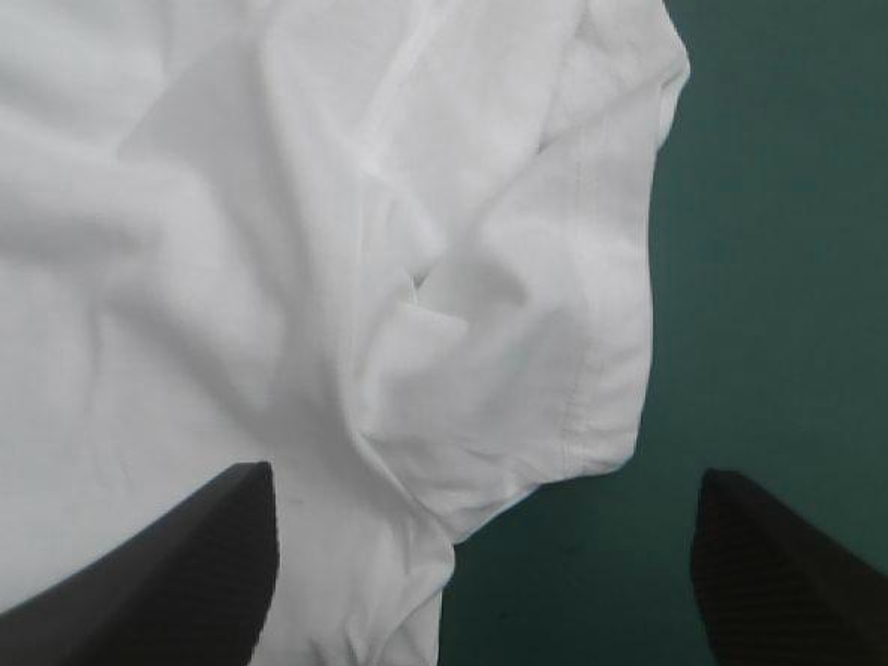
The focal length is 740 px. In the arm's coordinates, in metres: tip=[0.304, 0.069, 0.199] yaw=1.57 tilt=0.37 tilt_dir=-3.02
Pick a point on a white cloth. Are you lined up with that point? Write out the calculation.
White cloth: pixel (324, 238)
Going straight down, the gripper lands at: (496, 429)
Offset right in the picture ≈ -0.055 m
Offset up in the picture ≈ 0.058 m
Picture right, in the arm's axes = (cos(yaw), sin(yaw)) = (cos(1.57), sin(1.57)) = (0.001, 1.000)
Picture up, in the arm's axes = (-sin(yaw), cos(yaw)) = (-1.000, 0.001)
Move = offset right * picture right + offset up * picture up = -0.055 * (0.001, 1.000) + 0.058 * (-1.000, 0.001) = (-0.058, -0.055) m
Target = tip + move = (0.304, 0.069) + (-0.058, -0.055) = (0.246, 0.014) m
Length of the move = sqrt((-0.058)^2 + (-0.055)^2) = 0.080 m
Lined up (within 0.02 m)? 0.080 >= 0.02, so no
